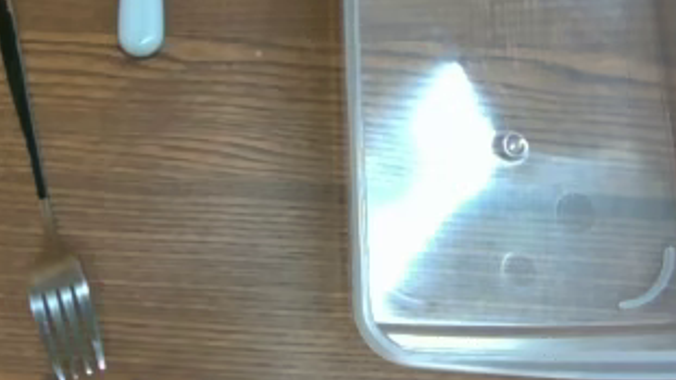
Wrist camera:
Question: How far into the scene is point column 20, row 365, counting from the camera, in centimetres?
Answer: about 30.0 centimetres

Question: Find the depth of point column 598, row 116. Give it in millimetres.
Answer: about 356 millimetres

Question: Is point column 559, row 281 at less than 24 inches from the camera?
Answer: yes

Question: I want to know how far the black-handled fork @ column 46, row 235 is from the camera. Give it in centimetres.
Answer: about 31.2 centimetres

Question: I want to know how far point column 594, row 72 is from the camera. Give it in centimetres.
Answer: about 36.0 centimetres

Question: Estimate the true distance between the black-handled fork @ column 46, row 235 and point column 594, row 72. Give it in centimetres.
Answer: about 27.6 centimetres

